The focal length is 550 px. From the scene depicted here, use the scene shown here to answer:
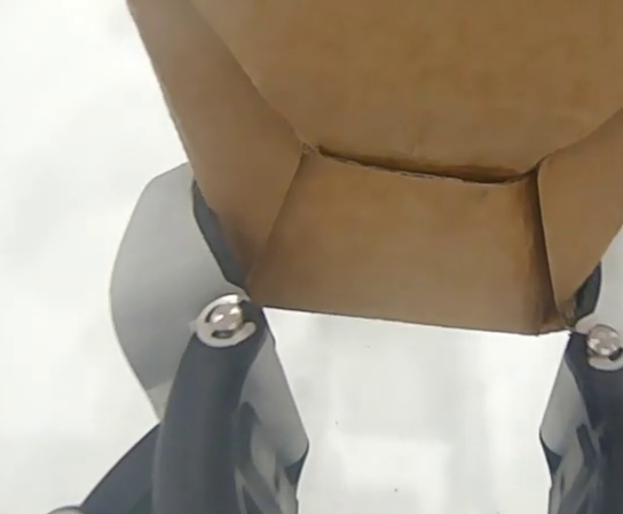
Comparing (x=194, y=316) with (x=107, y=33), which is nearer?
(x=194, y=316)

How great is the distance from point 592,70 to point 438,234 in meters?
0.04

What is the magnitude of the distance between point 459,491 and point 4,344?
22.5 cm

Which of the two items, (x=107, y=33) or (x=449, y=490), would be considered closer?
(x=449, y=490)

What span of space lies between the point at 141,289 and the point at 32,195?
26.5cm

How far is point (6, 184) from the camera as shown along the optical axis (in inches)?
13.27

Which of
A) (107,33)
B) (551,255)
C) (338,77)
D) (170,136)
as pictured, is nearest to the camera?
(338,77)

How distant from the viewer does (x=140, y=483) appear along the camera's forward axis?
3.50 inches

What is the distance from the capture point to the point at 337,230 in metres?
0.10

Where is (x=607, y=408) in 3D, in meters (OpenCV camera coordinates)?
(0.045, 0.024, 0.079)

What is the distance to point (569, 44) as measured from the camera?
0.185ft

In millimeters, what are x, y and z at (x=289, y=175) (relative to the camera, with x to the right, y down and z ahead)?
(-4, -14, 95)

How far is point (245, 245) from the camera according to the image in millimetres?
112

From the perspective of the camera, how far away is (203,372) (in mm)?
87

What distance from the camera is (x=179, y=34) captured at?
70 mm

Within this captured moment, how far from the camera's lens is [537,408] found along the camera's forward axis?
26.8 cm

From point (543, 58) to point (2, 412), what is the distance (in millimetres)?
284

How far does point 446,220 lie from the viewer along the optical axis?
9.4 cm

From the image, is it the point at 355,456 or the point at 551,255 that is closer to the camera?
the point at 551,255

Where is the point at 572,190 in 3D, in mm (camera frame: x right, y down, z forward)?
(41, -10, 80)

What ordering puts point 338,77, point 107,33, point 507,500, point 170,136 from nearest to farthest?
point 338,77
point 507,500
point 170,136
point 107,33

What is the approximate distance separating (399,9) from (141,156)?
311 millimetres
